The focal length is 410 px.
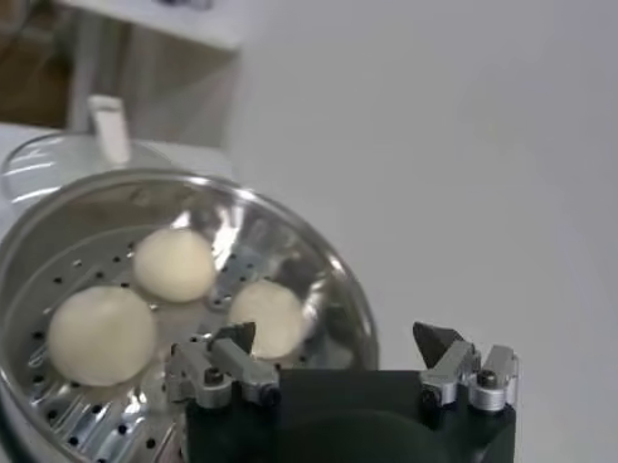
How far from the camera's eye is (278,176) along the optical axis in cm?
79.2

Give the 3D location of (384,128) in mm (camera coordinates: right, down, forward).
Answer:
(106, -144, 579)

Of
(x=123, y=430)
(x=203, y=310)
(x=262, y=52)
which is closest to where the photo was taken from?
(x=123, y=430)

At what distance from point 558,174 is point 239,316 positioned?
13.48 inches

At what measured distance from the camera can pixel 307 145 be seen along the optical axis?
0.717m

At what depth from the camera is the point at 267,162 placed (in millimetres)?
817

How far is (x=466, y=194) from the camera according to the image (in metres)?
0.487

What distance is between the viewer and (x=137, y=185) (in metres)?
0.387

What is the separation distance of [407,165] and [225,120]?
0.533m

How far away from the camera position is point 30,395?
28.0cm

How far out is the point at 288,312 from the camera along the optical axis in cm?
38.3

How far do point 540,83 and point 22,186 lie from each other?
0.691m

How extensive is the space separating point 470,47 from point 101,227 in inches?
17.44

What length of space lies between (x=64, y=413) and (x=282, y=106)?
0.615 meters

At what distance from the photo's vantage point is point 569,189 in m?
0.399

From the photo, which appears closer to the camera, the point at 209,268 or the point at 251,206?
the point at 209,268

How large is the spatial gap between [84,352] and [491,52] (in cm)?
48.8

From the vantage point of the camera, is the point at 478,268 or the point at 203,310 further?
the point at 478,268

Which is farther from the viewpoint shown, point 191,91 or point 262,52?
point 191,91

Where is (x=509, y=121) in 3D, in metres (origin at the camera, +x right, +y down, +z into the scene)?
(0.217, -0.120, 0.442)

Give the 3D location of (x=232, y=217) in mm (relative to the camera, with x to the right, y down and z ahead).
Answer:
(-85, -16, 457)

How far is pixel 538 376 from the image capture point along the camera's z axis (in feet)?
1.420

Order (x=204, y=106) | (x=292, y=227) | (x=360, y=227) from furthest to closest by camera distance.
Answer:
(x=204, y=106), (x=360, y=227), (x=292, y=227)
